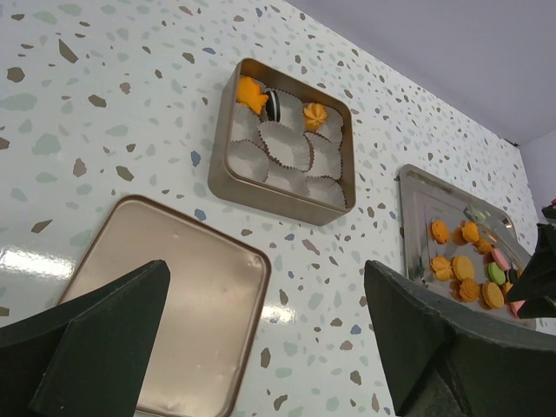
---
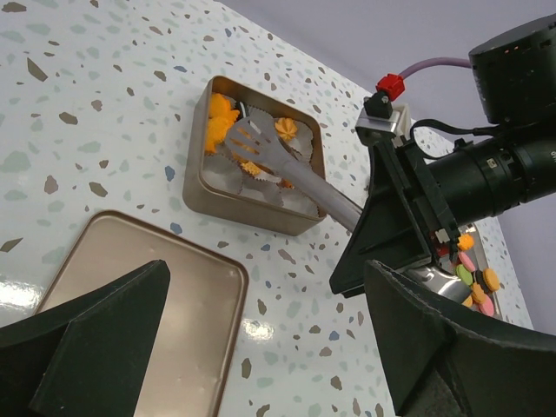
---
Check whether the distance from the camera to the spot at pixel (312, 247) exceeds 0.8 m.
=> no
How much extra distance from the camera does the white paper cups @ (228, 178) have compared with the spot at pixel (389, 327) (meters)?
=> 0.333 m
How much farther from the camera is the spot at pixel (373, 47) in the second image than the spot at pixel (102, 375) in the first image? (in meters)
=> 0.634 m
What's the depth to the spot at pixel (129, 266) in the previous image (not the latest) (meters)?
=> 0.332 m
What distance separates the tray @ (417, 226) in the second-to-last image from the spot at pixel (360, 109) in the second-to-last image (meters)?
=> 0.234 m
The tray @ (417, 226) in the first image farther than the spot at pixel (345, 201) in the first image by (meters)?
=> 0.125 m
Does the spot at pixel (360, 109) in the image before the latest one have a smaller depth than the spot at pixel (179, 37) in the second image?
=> no
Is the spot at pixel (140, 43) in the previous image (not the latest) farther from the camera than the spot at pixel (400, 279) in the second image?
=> yes
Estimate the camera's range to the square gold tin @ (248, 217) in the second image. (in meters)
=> 0.426 m
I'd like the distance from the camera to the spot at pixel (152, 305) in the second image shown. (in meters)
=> 0.129 m
